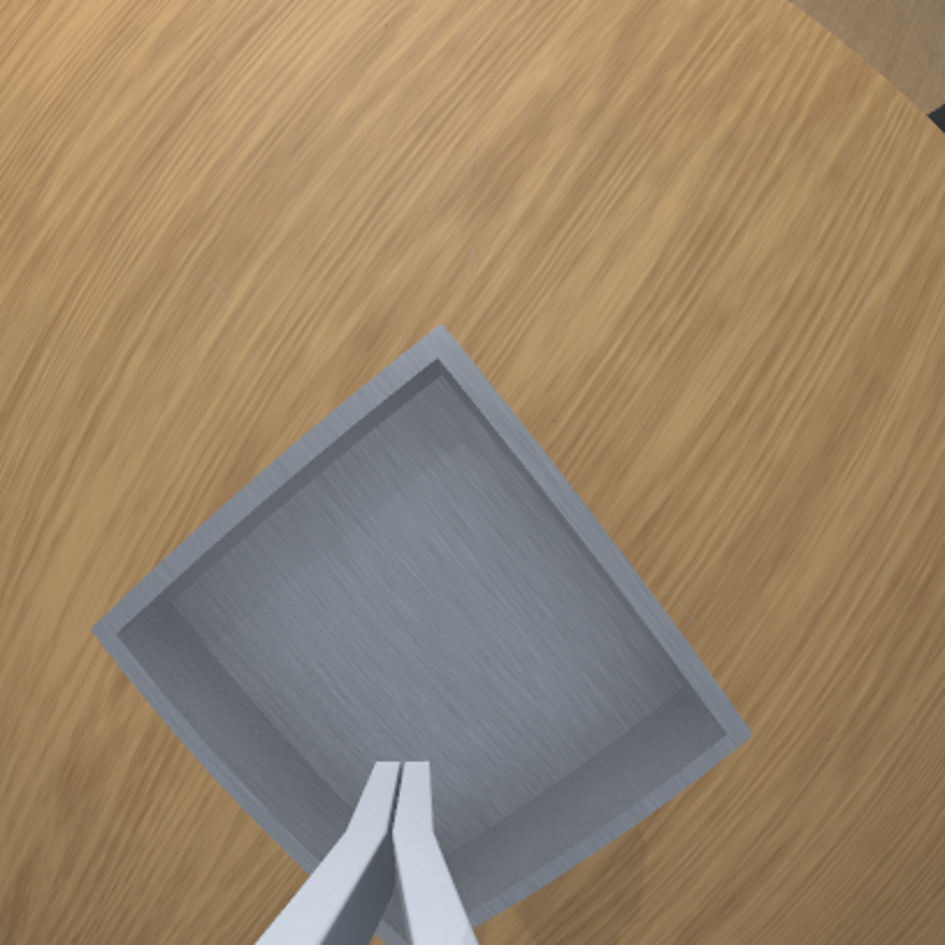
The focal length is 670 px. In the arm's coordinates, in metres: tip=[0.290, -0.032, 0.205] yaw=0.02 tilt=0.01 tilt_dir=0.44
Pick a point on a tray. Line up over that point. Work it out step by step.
Tray: at (423, 641)
Spot straight below the gripper: (426, 643)
Error right in the image ≈ -0.001 m
Error up in the image ≈ 0.000 m
Image right, in the arm's axes = (cos(yaw), sin(yaw)) = (cos(0.02), sin(0.02)) = (1.000, 0.020)
Image up, in the arm's axes = (-sin(yaw), cos(yaw)) = (-0.020, 1.000)
Move = error right * image right + error up * image up = -0.001 * (1.000, 0.020) + 0.000 * (-0.020, 1.000) = (-0.001, 0.000) m
New position = tip + move = (0.290, -0.032) + (-0.001, 0.000) = (0.289, -0.032) m
Length of the move = sqrt((-0.001)^2 + 0.000^2) = 0.001 m
Lined up to begin with (within 0.02 m)? 0.001 < 0.02, so yes
